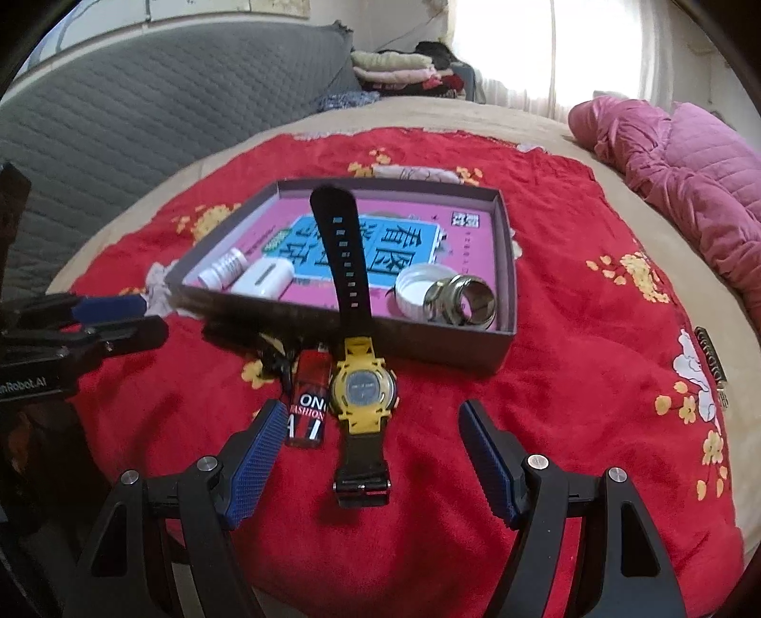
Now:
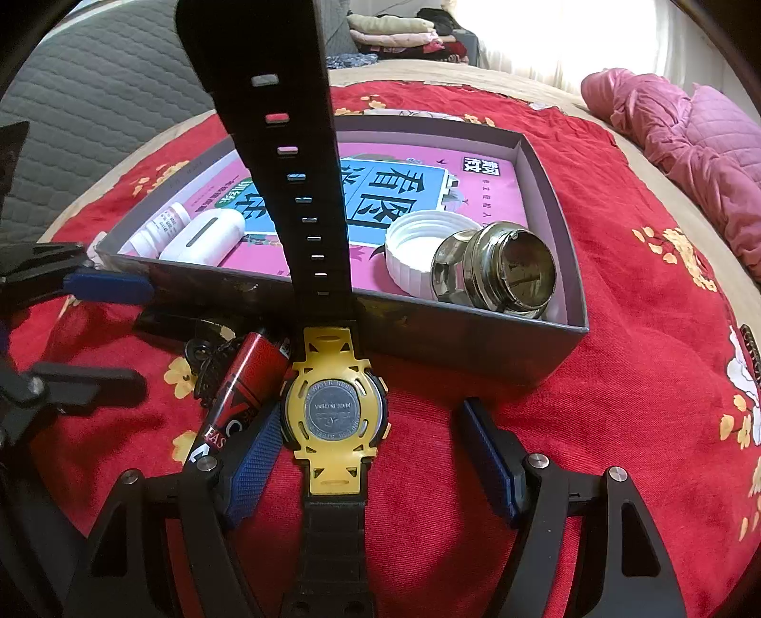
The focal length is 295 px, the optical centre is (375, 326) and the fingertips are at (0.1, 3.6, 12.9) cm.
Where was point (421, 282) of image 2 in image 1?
[417, 311]
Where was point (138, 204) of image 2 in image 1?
[193, 244]
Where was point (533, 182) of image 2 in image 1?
[501, 233]
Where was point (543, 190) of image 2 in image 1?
[507, 240]
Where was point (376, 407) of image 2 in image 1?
[389, 387]
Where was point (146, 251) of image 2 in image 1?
[214, 285]
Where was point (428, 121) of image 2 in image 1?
[425, 184]
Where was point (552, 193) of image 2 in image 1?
[512, 243]
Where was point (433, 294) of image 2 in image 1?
[424, 318]
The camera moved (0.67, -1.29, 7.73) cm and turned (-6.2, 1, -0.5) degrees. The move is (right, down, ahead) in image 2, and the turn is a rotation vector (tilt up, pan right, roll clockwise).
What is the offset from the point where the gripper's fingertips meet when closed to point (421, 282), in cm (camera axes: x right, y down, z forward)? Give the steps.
Match in image 1: (417, 311)
Lens distortion: small
With the camera's turn undone = (417, 311) rotated by (6.2, -1, 0.5) degrees = (412, 279)
Parallax in x = 412 - 421 = -9 px, too small to triangulate
Estimated depth: about 11.7 cm
Right of the camera = (x - centre x) * depth / focal length = (421 - 375) * 11.7 / 295 = 1.8 cm
Down from the camera = (y - centre y) * depth / focal length = (282 - 326) * 11.7 / 295 = -1.7 cm
From the fingertips = (right, down, depth) - fingertips = (1.8, -1.7, 11.7) - (0.1, 3.6, 12.9) = (1.7, -5.3, -1.2) cm
Between the fingers? no
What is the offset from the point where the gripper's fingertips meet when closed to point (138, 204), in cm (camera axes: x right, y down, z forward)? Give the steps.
Match in image 1: (193, 244)
Lens distortion: too large to triangulate
Estimated depth: about 17.4 cm
Right of the camera: about -20.3 cm
Down from the camera: about -10.4 cm
From the fingertips = (right, down, depth) - fingertips = (-20.3, -10.4, 17.4) - (0.1, 3.6, 12.9) = (-20.4, -14.0, 4.5) cm
Between the fingers? no
